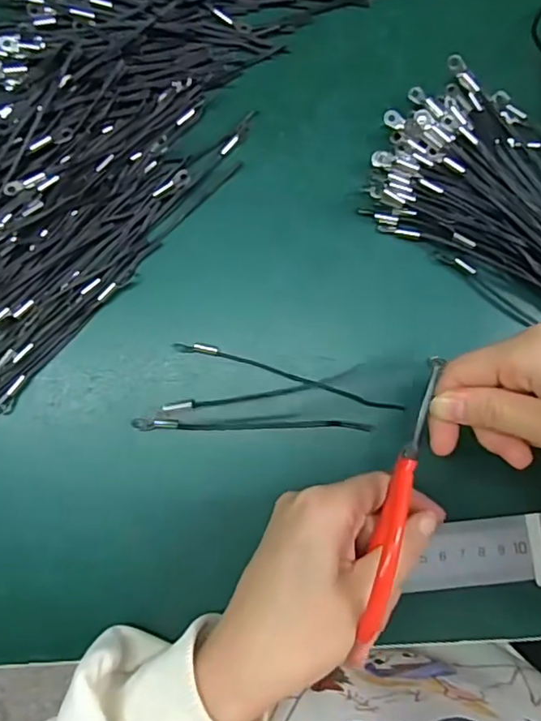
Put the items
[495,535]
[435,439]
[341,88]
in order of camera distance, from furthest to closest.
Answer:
[341,88] → [495,535] → [435,439]

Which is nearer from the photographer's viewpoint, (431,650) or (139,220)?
(139,220)

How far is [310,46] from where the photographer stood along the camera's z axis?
13.16 inches

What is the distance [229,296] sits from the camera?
1.048 feet

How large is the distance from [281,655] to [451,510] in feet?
0.41

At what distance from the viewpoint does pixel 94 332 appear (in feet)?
1.03

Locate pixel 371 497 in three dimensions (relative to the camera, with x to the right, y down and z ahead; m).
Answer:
(0.044, 0.060, 0.257)

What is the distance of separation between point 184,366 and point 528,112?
0.774 feet

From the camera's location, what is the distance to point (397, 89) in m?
0.33

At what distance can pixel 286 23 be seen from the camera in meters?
0.33

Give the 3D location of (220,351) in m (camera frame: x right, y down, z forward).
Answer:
(-0.028, -0.005, 0.318)

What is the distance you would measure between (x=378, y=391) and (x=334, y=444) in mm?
37

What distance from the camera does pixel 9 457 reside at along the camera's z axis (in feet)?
1.01

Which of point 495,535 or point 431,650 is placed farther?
point 431,650

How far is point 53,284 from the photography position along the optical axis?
30.9cm

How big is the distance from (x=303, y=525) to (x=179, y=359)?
0.12 meters

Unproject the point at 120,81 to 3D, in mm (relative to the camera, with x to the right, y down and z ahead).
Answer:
(-84, -155, 319)

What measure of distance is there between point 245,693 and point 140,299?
195 mm

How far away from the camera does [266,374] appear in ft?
1.04

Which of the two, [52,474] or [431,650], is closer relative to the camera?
[52,474]

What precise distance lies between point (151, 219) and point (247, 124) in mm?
77

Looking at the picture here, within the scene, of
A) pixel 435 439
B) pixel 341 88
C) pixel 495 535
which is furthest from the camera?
pixel 341 88

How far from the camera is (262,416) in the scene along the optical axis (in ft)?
1.02
